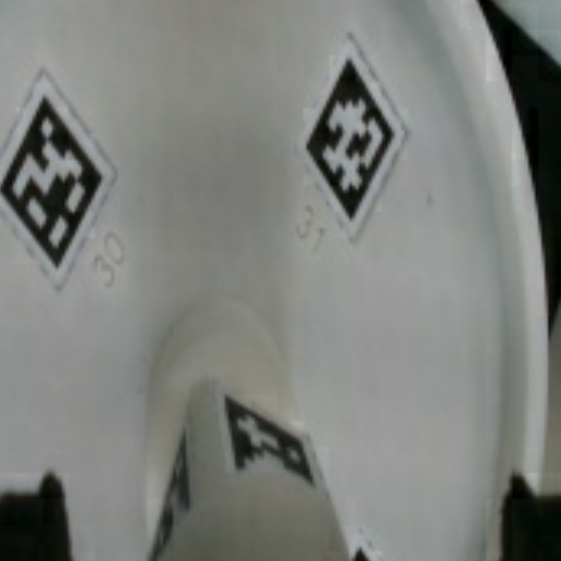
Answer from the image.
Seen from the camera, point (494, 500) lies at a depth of 181 millimeters.
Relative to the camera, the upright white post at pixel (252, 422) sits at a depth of 115 millimeters.
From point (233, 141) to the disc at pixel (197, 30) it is 21 millimeters.
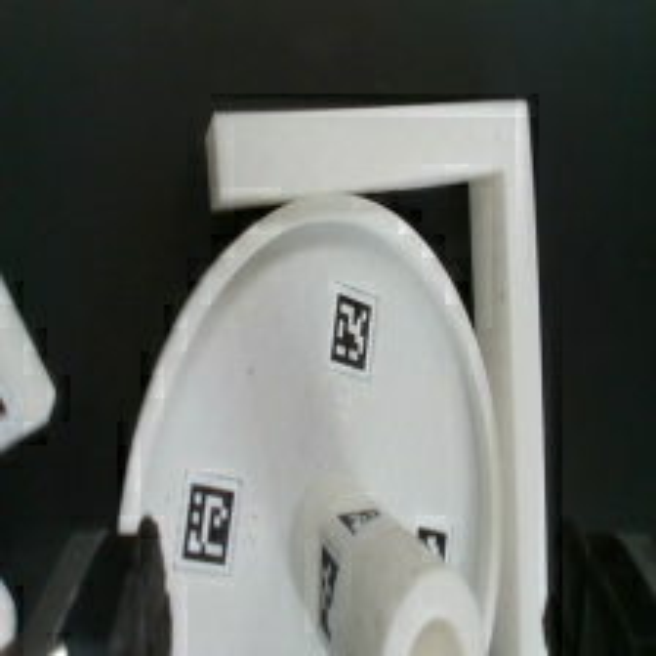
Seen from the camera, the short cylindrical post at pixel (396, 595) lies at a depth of 152 millimeters.
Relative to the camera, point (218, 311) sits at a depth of 210 millimeters.
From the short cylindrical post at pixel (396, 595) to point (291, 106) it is 144 millimeters.
